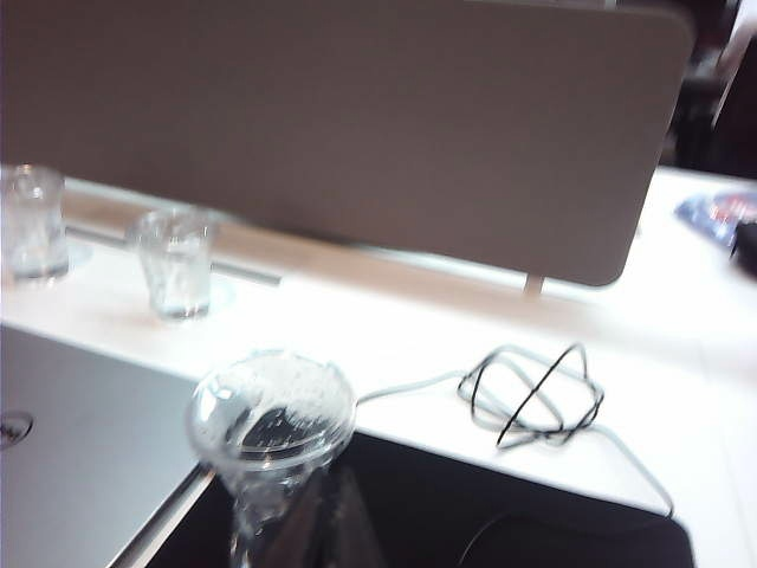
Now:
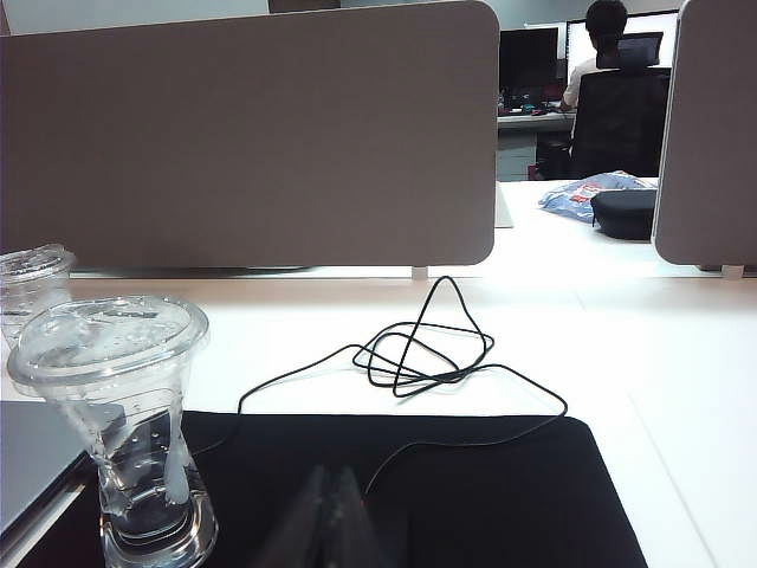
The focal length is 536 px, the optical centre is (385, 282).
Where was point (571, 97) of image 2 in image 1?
[730, 60]
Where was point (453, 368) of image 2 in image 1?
[558, 424]
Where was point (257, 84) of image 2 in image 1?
[411, 68]
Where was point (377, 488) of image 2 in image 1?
[473, 556]
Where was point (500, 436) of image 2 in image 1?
[599, 525]
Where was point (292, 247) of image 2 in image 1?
[411, 234]
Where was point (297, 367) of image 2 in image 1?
[404, 381]
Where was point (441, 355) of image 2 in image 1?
[546, 403]
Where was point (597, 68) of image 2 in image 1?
out of view
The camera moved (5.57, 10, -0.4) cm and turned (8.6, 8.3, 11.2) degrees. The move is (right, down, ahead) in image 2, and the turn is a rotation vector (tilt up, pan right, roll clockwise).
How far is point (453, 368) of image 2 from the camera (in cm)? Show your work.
Match in image 1: (558, 424)
Lens distortion: small
Corrected for the turn = (558, 424) rotated by (-8.6, -8.3, -11.2) degrees = (514, 476)
Shift in y = 476 − 368 = 108 px
Pixels from centre = 476 − 282 = 194 px
Depth = (focal length × move down − pixels from centre × move ahead) ÷ shift = (536 × 10 − 194 × (-0.4)) ÷ 108 = (5360 − (-77.6)) ÷ 108 = 5437.6 ÷ 108 = 50.3 cm
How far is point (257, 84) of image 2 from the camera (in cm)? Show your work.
Match in image 1: (411, 68)
Lens distortion: small
Corrected for the turn = (411, 68) rotated by (-8.6, -8.3, -11.2) degrees = (301, 161)
Shift in y = 161 − 84 = 77 px
Pixels from centre = 161 − 282 = -121 px
Depth = (focal length × move down − pixels from centre × move ahead) ÷ shift = (536 × 10 − (-121) × (-0.4)) ÷ 77 = (5360 − 48.4) ÷ 77 = 5311.6 ÷ 77 = 69.0 cm
